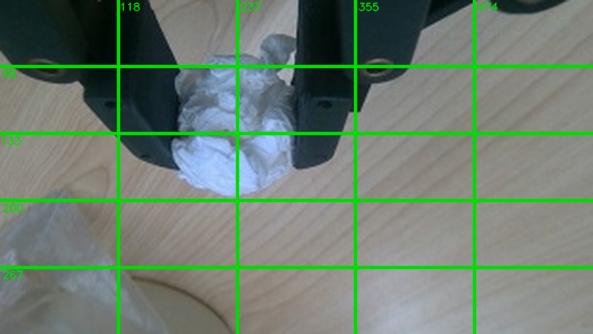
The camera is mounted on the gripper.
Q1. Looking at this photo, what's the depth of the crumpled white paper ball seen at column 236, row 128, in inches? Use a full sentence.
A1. Seen from the camera, the crumpled white paper ball seen at column 236, row 128 lies at a depth of 3.7 inches.

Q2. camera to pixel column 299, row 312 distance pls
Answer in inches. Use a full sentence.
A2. The camera is separated from pixel column 299, row 312 by 10.2 inches.

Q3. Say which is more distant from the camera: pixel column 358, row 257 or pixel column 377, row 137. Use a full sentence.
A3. Of pixel column 358, row 257 and pixel column 377, row 137, the one sitting further away is pixel column 358, row 257.

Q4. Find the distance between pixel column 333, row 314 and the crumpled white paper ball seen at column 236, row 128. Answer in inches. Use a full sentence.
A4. From pixel column 333, row 314 to the crumpled white paper ball seen at column 236, row 128 it is 7.7 inches.

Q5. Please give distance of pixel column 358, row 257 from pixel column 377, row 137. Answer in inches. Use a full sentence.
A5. The direct distance between pixel column 358, row 257 and pixel column 377, row 137 works out to 3.0 inches.

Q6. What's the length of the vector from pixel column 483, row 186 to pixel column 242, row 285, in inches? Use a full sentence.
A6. The segment joining pixel column 483, row 186 and pixel column 242, row 285 has a length of 5.6 inches.

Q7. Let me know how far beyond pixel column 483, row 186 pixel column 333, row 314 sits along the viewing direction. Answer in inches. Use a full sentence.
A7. Seen from the camera, pixel column 333, row 314 lies further off than pixel column 483, row 186 by about 2.2 inches.

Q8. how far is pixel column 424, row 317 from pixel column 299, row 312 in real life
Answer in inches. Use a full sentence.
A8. A straight line from pixel column 299, row 312 to pixel column 424, row 317 would be 3.0 inches long.

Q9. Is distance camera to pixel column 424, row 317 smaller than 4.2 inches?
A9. No.

